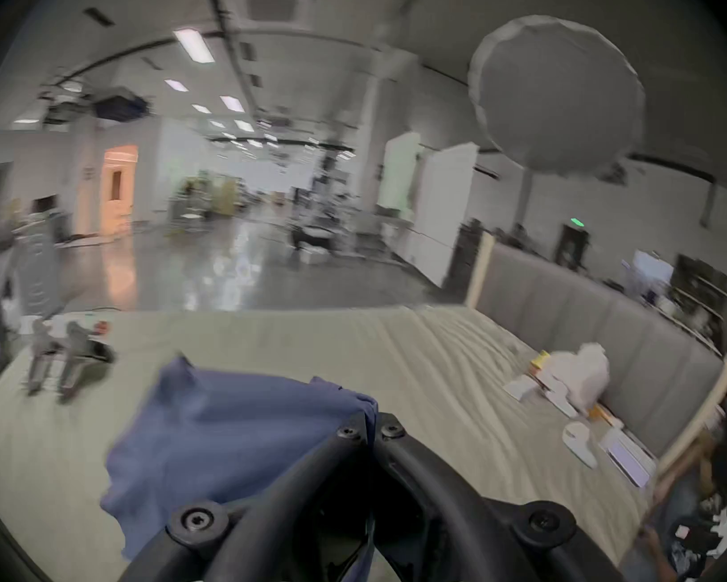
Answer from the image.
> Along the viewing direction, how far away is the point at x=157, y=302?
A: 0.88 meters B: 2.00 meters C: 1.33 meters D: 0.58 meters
B
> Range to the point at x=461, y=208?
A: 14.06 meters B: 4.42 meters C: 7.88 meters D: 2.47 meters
D
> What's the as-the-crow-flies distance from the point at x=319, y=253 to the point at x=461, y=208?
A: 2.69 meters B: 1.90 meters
B
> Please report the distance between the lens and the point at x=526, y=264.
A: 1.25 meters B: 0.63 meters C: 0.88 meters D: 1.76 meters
C
